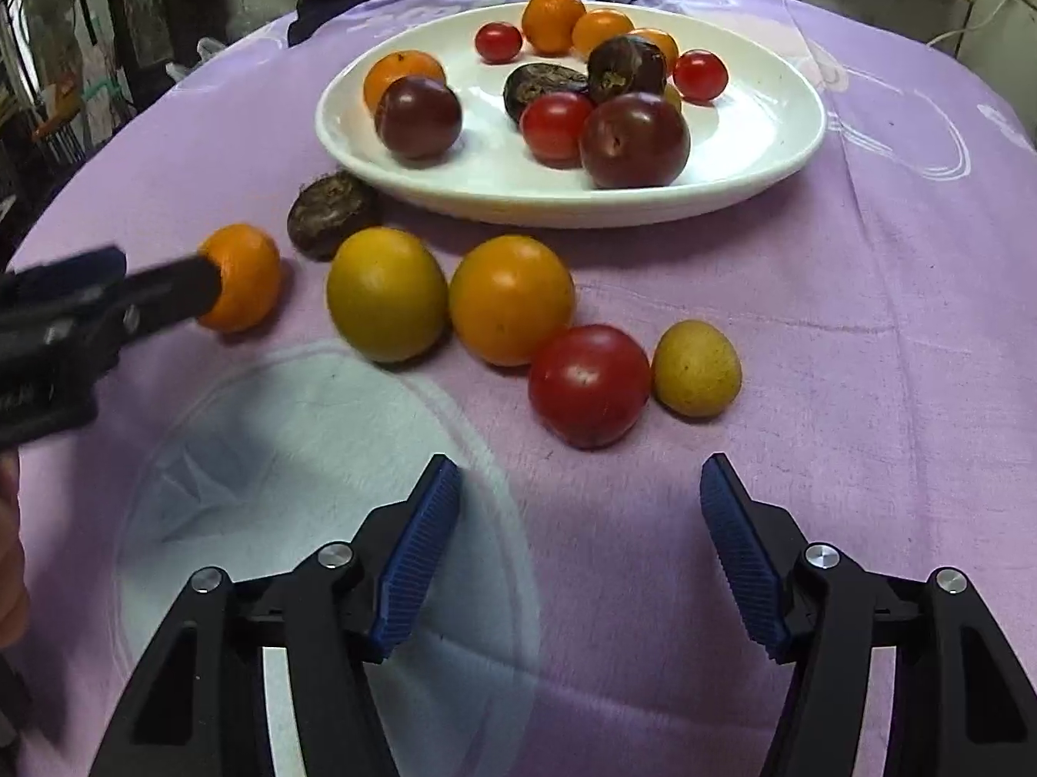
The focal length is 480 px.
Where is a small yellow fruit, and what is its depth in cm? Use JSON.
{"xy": [696, 369], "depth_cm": 12.1}
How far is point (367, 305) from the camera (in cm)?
12.3
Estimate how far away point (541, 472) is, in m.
0.12
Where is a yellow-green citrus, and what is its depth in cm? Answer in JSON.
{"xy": [387, 293], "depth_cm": 12.3}
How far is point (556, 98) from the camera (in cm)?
17.4
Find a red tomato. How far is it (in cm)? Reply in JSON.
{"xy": [588, 384], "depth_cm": 11.4}
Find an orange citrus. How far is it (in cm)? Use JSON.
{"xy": [511, 300], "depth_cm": 12.3}
